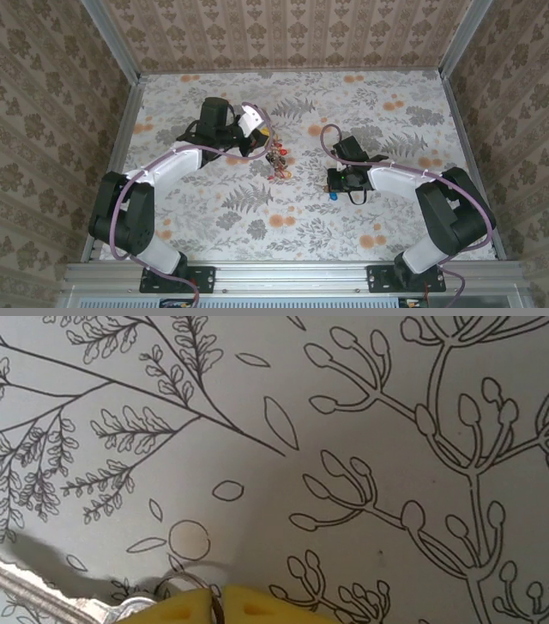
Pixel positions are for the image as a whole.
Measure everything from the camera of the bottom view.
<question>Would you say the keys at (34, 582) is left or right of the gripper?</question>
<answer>Left</answer>
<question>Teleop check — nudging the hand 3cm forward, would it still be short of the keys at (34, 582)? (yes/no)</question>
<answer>No</answer>
